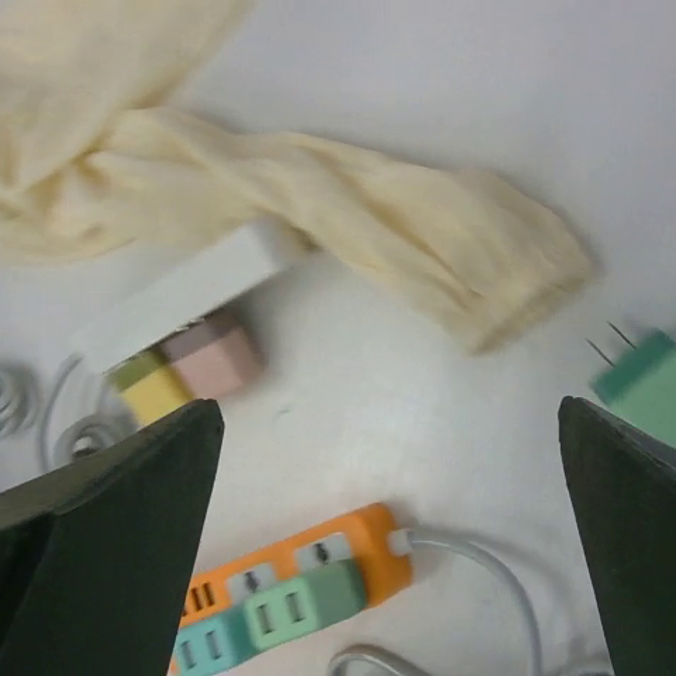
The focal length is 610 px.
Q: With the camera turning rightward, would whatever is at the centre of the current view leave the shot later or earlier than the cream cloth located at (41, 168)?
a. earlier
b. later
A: b
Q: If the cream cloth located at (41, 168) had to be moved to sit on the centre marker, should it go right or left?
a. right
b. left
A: a
